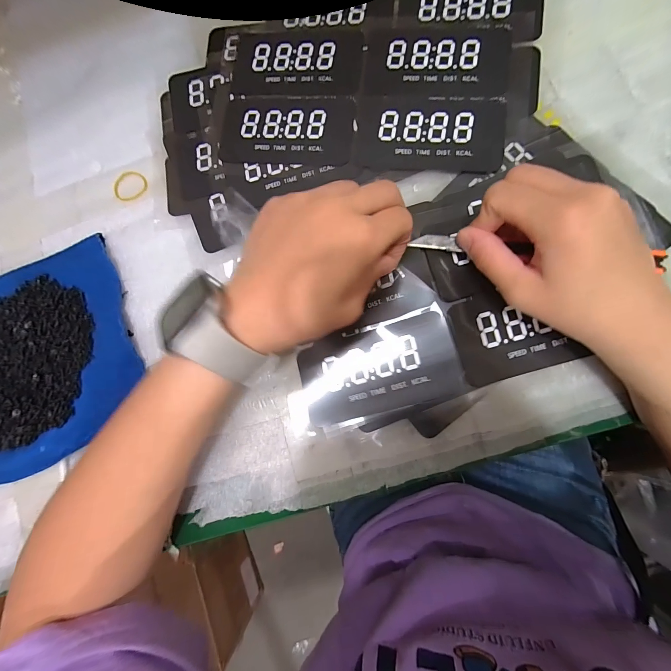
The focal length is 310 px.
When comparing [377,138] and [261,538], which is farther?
[261,538]

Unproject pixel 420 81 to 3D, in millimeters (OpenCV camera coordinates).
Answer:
(67, -202, 249)

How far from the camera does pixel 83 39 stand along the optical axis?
11.59 inches

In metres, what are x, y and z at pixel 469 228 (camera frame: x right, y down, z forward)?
(0.089, -0.071, 0.208)

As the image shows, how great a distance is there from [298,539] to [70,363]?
0.98 meters

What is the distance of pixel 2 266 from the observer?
282mm

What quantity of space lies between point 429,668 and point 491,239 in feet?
0.84

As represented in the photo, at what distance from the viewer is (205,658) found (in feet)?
0.73

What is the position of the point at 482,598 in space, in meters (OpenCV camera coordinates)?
(0.110, 0.196, 0.233)

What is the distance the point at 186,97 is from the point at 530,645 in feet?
1.55

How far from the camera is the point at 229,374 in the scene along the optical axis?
163 mm

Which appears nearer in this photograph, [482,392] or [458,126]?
[482,392]

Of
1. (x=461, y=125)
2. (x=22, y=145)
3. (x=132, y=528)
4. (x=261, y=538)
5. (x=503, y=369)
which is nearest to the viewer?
(x=132, y=528)

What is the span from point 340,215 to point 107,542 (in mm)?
224

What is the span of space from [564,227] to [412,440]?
15.8cm

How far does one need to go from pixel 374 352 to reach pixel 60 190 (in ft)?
1.05

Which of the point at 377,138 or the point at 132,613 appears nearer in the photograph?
the point at 132,613

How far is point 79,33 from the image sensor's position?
0.973ft

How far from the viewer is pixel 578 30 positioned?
237 mm

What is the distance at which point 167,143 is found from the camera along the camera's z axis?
0.893 ft

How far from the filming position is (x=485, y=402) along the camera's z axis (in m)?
0.22

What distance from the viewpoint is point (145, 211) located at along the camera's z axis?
0.27 m

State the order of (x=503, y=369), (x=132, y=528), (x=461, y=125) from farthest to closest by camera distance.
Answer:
1. (x=461, y=125)
2. (x=503, y=369)
3. (x=132, y=528)
